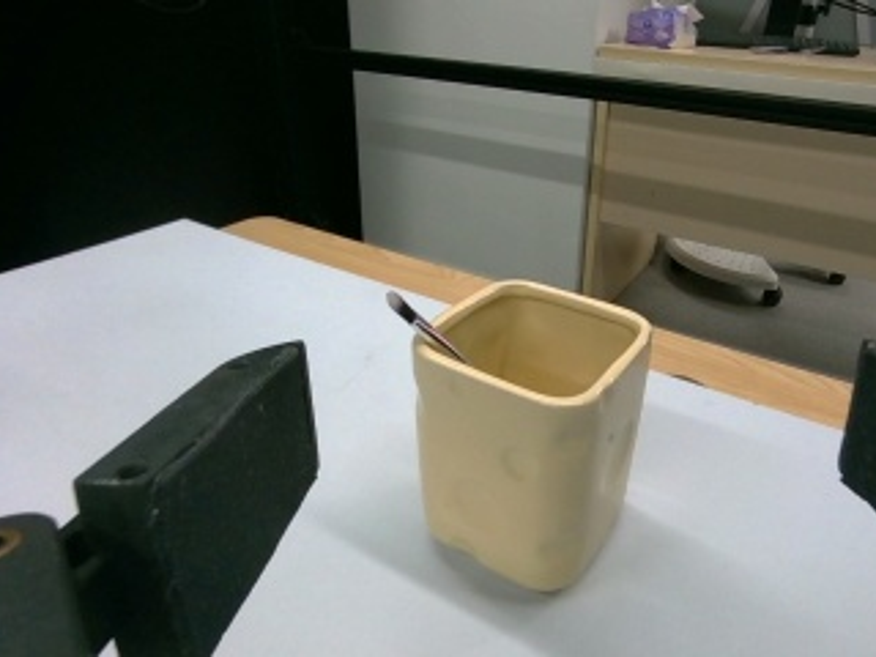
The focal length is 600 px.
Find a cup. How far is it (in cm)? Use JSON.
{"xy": [529, 414], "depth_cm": 20.8}
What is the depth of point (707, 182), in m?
1.376
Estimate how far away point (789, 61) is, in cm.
118.1
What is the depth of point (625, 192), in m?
1.504
